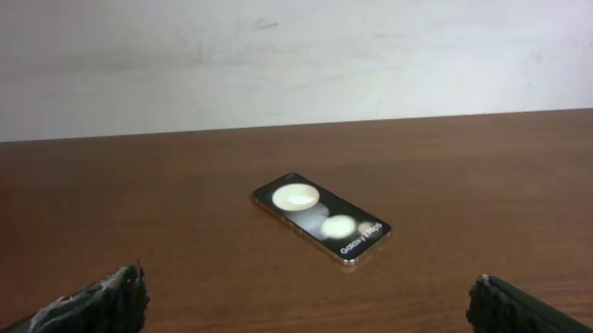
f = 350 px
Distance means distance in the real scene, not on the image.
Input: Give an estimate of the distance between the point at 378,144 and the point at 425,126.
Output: Roughly 108mm
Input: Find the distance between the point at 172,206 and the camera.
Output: Roughly 441mm
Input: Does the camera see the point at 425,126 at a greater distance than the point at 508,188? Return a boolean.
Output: True
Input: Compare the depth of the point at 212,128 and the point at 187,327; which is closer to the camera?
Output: The point at 187,327
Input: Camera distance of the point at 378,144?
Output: Roughly 546mm
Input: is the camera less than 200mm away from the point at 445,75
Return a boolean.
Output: False
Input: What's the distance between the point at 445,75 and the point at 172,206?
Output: Roughly 478mm
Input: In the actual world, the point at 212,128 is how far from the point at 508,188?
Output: Roughly 474mm
